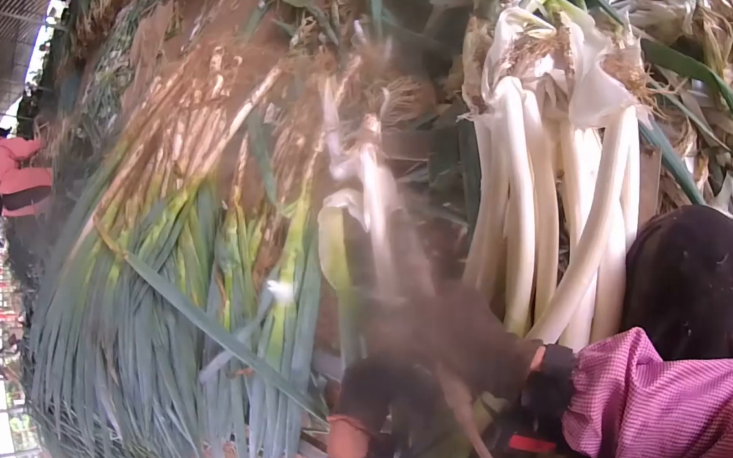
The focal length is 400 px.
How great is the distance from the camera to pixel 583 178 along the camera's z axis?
34.8cm

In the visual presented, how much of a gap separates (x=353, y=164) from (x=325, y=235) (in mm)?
108

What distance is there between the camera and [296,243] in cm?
58.5

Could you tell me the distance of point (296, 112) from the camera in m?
0.62

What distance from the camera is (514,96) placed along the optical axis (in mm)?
339

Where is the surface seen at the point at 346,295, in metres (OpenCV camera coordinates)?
(-0.028, 0.092, 0.549)

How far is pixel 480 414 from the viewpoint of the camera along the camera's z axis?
0.31 metres

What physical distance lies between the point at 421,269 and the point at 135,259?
56.4 centimetres

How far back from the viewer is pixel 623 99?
0.26 metres

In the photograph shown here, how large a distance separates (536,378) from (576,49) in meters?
0.32

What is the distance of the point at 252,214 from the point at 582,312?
20.93 inches

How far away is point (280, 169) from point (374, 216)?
217 millimetres

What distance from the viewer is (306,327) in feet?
1.88

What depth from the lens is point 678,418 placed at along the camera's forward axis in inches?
7.45

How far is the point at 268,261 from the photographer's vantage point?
25.68 inches

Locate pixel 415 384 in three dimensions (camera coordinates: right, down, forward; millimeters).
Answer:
(54, 181, 434)

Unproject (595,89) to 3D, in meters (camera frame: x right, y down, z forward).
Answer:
(0.183, -0.117, 0.270)
